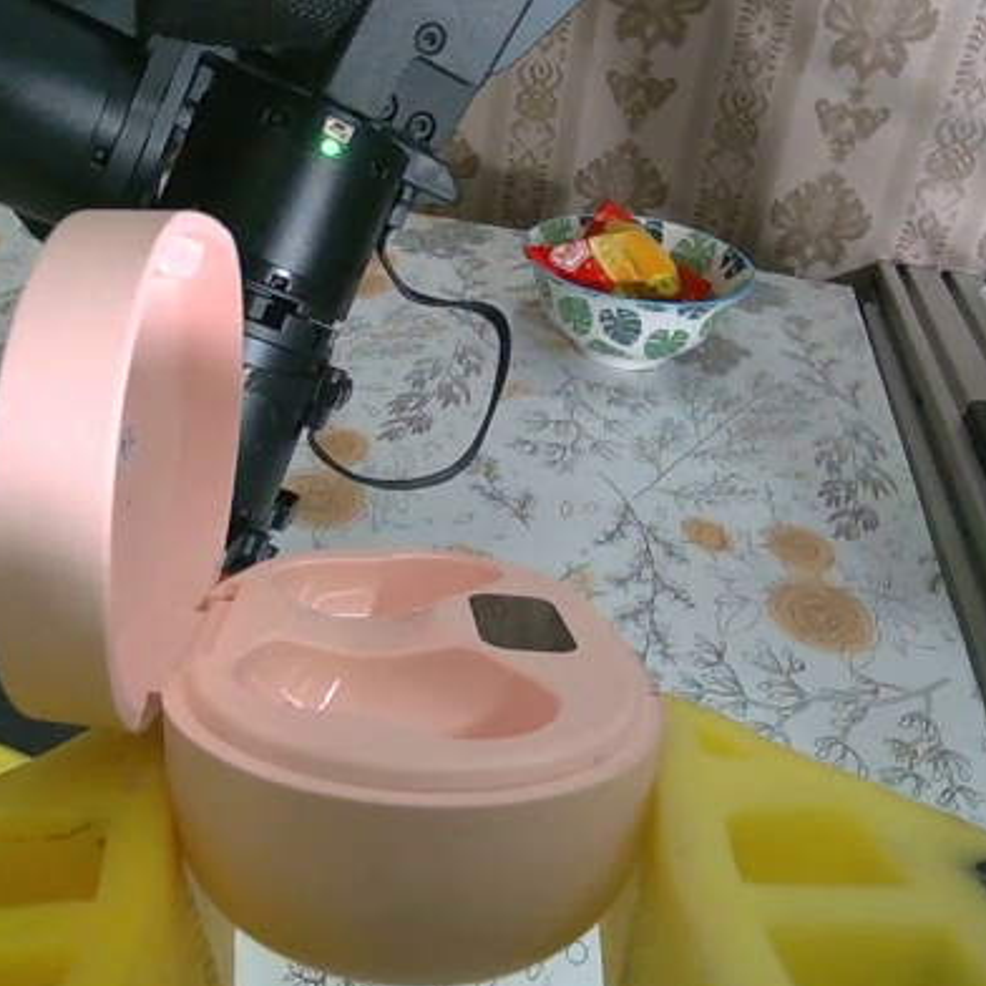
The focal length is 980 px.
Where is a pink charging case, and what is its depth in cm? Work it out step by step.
Pixel: (411, 738)
Endpoints: (6, 349), (580, 935)
Apparent size = √((580 - 6)² + (935 - 349)²) = 820 px
Real size ≈ 5.5 cm
Distance from the camera = focal length × real size / apparent size = 980 × 5.5 / 820 = 6.6 cm
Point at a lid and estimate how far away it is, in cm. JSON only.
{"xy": [116, 423], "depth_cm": 5.9}
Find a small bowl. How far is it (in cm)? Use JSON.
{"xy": [630, 335], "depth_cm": 49.3}
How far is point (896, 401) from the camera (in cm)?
52.3
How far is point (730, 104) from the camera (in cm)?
66.8
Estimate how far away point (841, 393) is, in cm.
52.2
